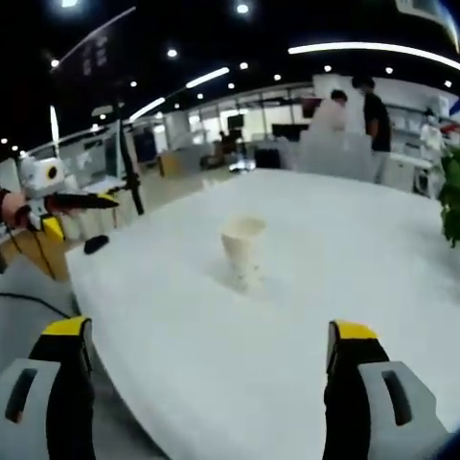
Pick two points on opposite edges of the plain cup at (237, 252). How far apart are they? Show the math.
True size ≈ 5.4 cm
Opposite edges: (225, 252), (260, 254)
Apparent size = √((260 − 225)² + (254 − 252)²) = 35 px
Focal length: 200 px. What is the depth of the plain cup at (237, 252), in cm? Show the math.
Depth = focal length × true size ÷ apparent size = 200 × 5.4 ÷ 35 = 30.9 cm
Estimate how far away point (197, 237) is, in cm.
54.8
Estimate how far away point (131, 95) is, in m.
4.17
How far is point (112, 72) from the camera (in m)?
2.87
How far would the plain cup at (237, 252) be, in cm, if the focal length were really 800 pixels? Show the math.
Depth = focal length × true size ÷ apparent size = 800 × 5.4 ÷ 35 = 123.4 cm
